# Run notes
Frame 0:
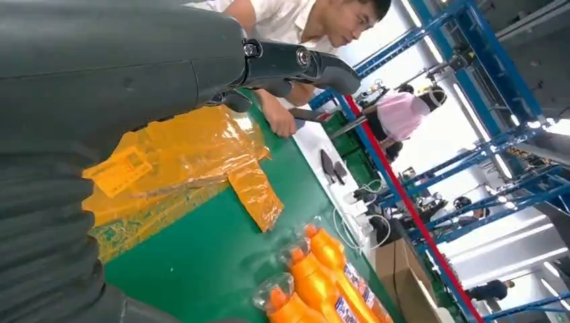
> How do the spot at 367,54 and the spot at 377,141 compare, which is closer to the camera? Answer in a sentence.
The spot at 377,141 is the nearer one.
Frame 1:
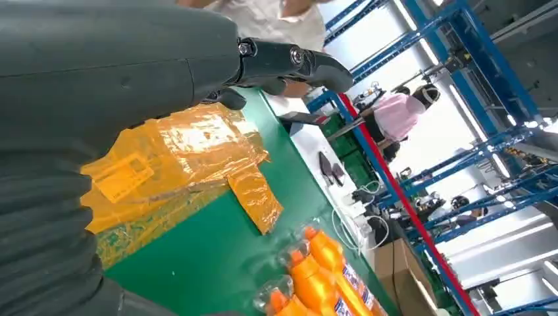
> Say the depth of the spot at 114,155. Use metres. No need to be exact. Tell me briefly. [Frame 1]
Roughly 0.3 meters from the viewpoint.
